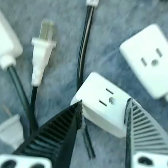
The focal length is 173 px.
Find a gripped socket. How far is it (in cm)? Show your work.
Pixel: (100, 108)
Endpoints: (94, 123), (119, 87)
Size in the image = sqrt((119 - 94)^2 + (123 - 87)^2) = 44 px
Real size ≈ 3.6 cm
Distance from the camera = focal length * real size / size in the image = 173 * 3.6 / 44 = 14.2 cm
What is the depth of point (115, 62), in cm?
14.2
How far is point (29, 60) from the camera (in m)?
0.152
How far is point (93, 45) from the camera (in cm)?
14.3
